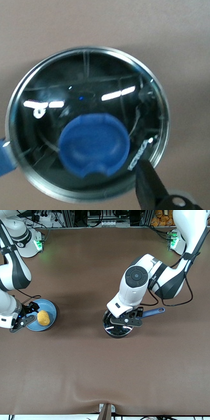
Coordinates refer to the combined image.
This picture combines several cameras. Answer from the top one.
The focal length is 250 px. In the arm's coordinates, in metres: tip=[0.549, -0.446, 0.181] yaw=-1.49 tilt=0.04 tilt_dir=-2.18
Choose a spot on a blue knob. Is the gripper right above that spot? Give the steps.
Blue knob: at (95, 144)
Going straight down, the gripper lands at: (64, 147)
Offset right in the image ≈ 0.026 m
Offset up in the image ≈ 0.000 m
Image right, in the arm's axes = (cos(yaw), sin(yaw)) = (cos(-1.49), sin(-1.49)) = (0.081, -0.997)
Image up, in the arm's axes = (-sin(yaw), cos(yaw)) = (0.997, 0.081)
Move = offset right × image right + offset up × image up = 0.026 × (0.081, -0.997) + 0.000 × (0.997, 0.081) = (0.002, -0.026) m
New position = tip + move = (0.549, -0.446) + (0.002, -0.026) = (0.551, -0.472) m
Distance to move = √(0.002² + (-0.026)²) = 0.026 m
Lined up (within 0.02 m)? 0.026 ≥ 0.02, so no
